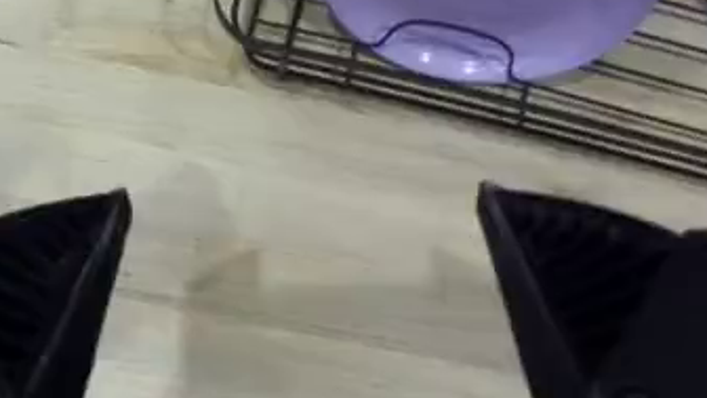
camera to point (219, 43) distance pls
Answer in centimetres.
around 47.1 centimeters
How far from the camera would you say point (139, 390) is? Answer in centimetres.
around 43.3 centimeters
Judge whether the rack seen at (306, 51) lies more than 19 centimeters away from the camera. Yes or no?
yes
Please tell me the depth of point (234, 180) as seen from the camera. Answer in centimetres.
around 46.0 centimeters
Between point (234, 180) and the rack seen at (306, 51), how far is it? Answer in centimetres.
around 9.0 centimeters
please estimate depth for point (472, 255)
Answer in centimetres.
around 47.6 centimeters
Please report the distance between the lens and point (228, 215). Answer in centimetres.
around 45.6 centimeters
